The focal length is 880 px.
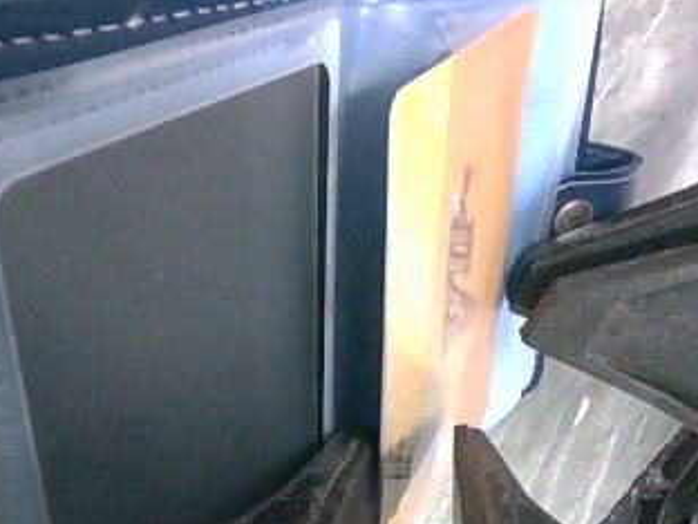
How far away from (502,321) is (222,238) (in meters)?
0.086

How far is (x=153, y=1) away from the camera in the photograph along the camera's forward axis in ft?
0.309

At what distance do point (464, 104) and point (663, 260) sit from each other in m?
0.052

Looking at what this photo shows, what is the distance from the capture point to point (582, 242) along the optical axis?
0.169m

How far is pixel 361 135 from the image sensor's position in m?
0.118

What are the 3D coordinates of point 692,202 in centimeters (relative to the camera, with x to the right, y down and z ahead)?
(6.8, -1.2, 16.9)

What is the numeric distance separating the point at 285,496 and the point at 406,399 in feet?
0.131

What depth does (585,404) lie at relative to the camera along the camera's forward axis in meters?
0.262

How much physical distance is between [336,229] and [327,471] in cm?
3.3

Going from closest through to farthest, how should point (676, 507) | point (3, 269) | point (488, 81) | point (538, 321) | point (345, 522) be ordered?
point (3, 269), point (345, 522), point (488, 81), point (538, 321), point (676, 507)

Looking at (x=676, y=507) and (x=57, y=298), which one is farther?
(x=676, y=507)

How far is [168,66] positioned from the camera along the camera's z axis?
8.7cm

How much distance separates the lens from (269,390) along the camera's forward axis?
0.119 meters

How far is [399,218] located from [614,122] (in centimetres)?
11.5

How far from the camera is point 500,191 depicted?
0.498 ft

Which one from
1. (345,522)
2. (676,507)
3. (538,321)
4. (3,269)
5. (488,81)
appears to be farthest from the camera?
(676,507)

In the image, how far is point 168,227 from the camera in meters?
0.092

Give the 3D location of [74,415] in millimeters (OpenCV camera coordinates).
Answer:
(-26, 15, 87)

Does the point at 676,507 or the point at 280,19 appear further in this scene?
the point at 676,507

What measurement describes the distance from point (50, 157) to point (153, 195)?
1.4 cm

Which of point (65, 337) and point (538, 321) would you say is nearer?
point (65, 337)

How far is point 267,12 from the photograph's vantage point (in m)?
0.105

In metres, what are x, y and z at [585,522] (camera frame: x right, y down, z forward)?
(0.085, 0.094, 0.305)
